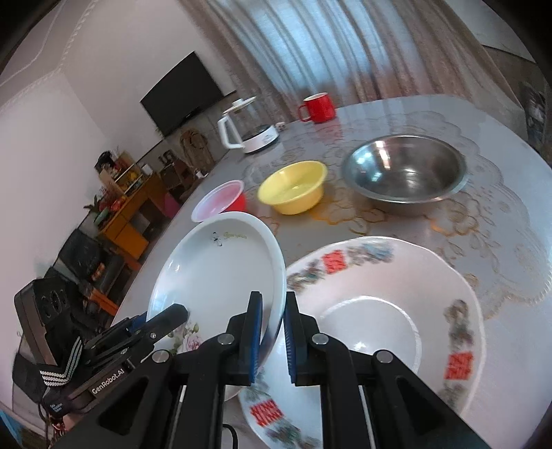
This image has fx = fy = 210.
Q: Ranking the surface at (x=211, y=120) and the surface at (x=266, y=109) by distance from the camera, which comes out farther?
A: the surface at (x=211, y=120)
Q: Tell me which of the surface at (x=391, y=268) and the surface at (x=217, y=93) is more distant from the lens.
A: the surface at (x=217, y=93)
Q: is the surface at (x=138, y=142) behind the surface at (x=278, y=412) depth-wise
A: yes
